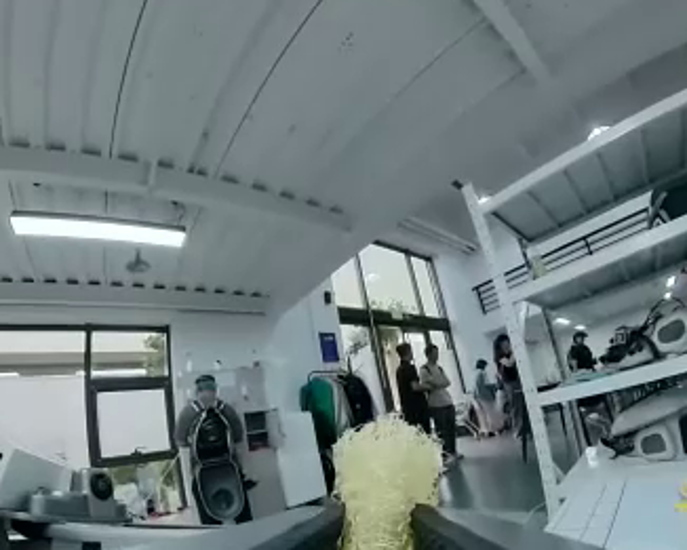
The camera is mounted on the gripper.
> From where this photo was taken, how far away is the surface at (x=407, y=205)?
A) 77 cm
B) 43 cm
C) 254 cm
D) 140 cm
C
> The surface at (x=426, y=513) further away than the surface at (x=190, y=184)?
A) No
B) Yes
A
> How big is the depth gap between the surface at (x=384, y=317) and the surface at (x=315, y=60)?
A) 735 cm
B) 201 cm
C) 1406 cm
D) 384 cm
D
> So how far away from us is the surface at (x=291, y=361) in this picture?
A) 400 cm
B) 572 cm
A
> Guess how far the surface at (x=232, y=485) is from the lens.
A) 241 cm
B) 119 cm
A
